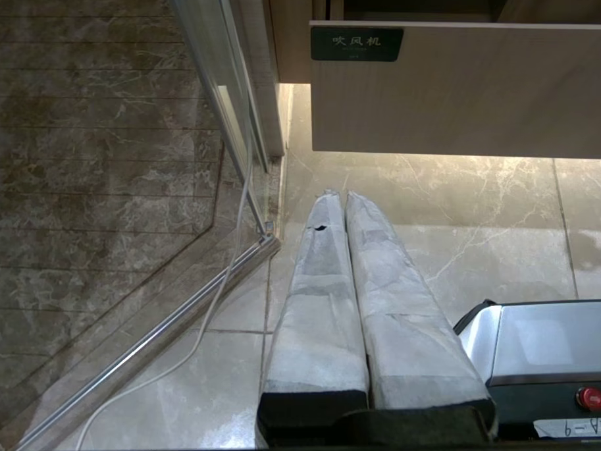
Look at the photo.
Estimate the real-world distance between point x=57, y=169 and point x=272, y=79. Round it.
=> approx. 52 cm
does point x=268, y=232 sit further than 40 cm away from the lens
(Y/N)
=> Y
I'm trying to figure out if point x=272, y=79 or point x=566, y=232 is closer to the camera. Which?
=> point x=272, y=79
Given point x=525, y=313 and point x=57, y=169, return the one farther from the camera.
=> point x=57, y=169
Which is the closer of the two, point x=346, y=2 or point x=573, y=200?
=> point x=346, y=2
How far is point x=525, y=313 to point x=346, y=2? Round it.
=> approx. 48 cm
